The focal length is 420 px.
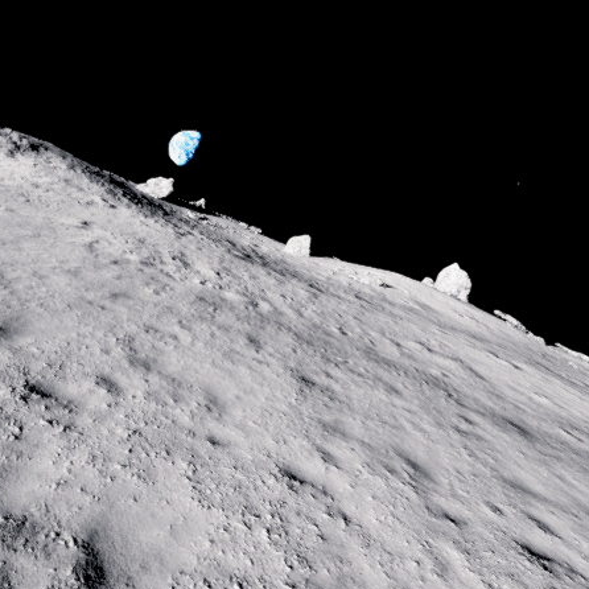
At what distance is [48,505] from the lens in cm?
476

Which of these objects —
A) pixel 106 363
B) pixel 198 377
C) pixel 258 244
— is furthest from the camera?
pixel 258 244

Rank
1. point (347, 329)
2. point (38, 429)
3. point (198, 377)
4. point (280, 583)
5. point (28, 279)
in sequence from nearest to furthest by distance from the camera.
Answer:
1. point (280, 583)
2. point (38, 429)
3. point (198, 377)
4. point (28, 279)
5. point (347, 329)

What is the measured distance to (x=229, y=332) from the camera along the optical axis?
12.5 m

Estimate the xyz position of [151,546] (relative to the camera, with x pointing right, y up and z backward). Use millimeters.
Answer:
(-1516, -2701, -4618)

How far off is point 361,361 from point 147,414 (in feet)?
26.7

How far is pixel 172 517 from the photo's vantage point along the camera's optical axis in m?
5.10

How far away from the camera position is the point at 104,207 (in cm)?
2706

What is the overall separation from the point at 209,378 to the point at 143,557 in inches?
188

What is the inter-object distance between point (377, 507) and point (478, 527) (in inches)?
72.8

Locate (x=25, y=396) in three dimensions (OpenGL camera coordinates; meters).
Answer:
(-3.93, -1.52, -6.53)

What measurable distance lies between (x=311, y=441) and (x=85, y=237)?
48.2ft

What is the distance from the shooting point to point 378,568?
17.2 feet

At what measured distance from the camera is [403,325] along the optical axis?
2266 cm

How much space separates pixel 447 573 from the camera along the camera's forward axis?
18.0 ft

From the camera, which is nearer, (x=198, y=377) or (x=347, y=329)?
(x=198, y=377)

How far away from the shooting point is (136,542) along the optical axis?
4615 mm

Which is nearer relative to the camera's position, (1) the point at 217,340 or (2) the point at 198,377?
(2) the point at 198,377

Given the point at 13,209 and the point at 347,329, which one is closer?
the point at 347,329

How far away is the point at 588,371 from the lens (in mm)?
30568

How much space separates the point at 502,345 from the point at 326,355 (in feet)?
58.9

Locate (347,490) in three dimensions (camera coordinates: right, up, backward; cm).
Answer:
(87, -315, -667)

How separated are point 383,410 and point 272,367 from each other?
3.00 m
